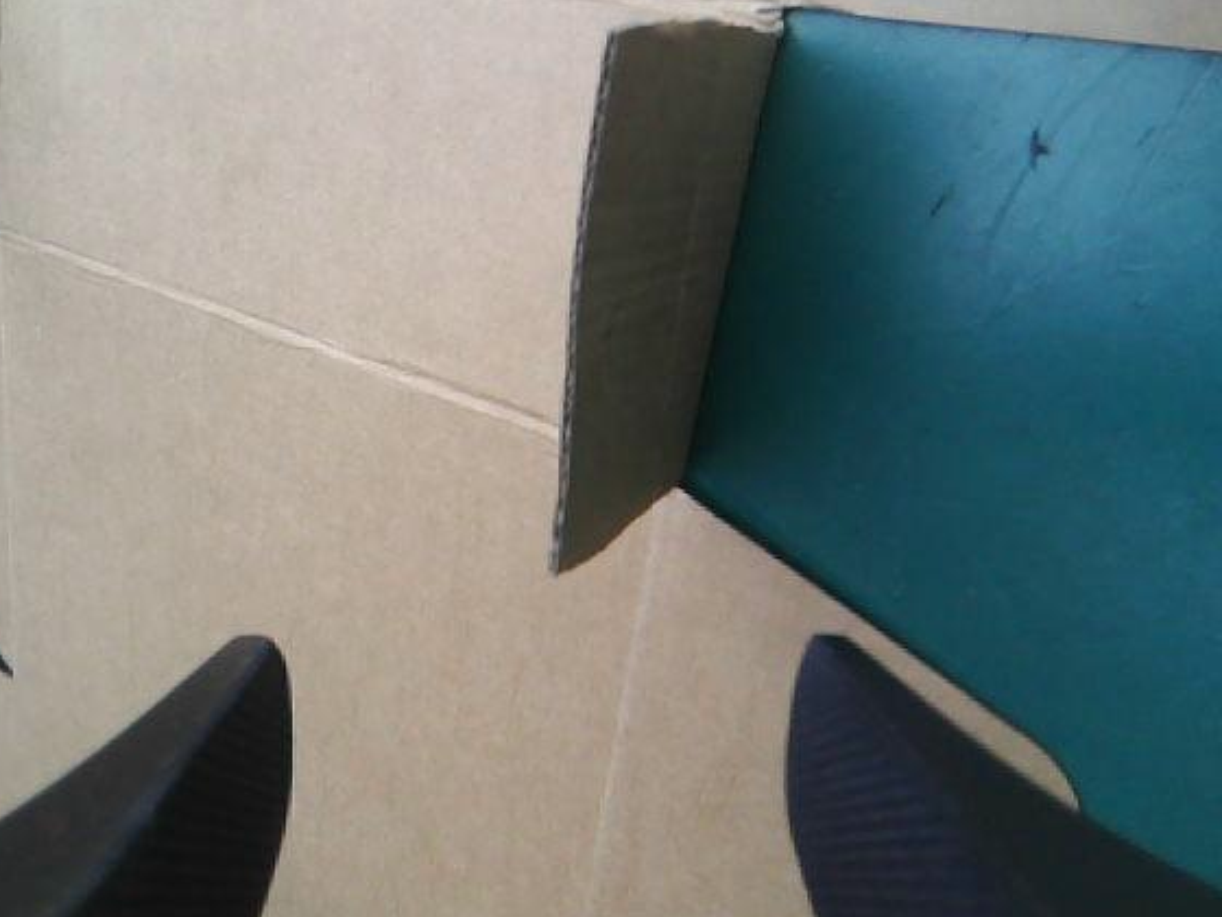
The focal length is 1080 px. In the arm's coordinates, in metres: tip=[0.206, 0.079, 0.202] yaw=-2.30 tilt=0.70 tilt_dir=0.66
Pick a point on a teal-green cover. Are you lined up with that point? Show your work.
Teal-green cover: at (963, 409)
Where the gripper would land if lowered vertically: (922, 484)
Offset right in the picture ≈ 0.005 m
Offset up in the picture ≈ 0.017 m
Picture right, in the arm's axes = (cos(yaw), sin(yaw)) = (cos(-2.30), sin(-2.30)) = (-0.666, -0.746)
Picture up, in the arm's axes = (-sin(yaw), cos(yaw)) = (0.746, -0.666)
Move = offset right × picture right + offset up × picture up = 0.005 × (-0.666, -0.746) + 0.017 × (0.746, -0.666) = (0.009, -0.015) m
Goal = tip + move = (0.206, 0.079) + (0.009, -0.015) = (0.215, 0.064) m
Length of the move = √(0.009² + (-0.015)²) = 0.017 m
Lined up (within 0.02 m)? 0.017 < 0.02, so yes
